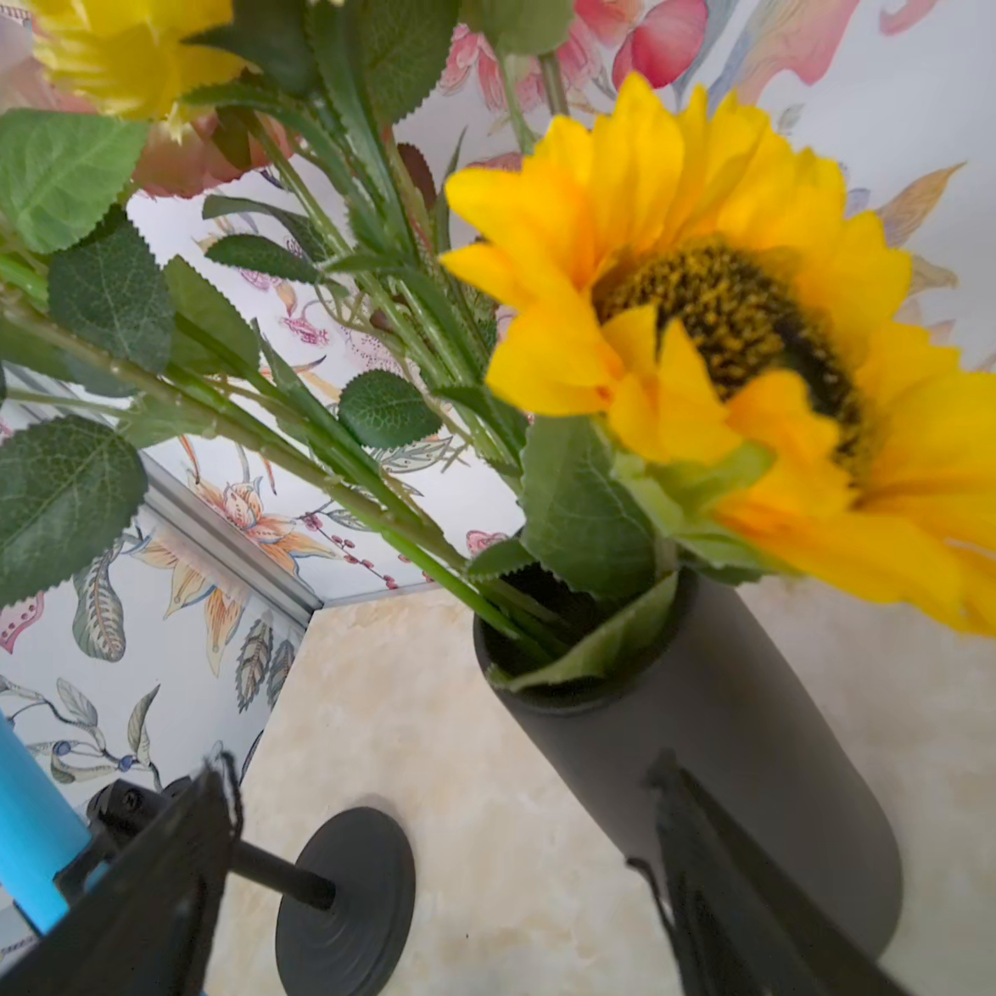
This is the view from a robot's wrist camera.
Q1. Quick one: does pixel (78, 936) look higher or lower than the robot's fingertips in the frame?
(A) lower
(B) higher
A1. A

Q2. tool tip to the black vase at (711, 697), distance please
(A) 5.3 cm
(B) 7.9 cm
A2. B

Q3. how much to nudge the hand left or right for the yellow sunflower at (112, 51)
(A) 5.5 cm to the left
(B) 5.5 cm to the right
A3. A

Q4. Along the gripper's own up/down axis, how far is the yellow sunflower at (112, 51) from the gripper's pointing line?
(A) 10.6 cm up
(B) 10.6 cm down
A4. A

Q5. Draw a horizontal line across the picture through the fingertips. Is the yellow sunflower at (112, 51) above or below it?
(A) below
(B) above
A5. B

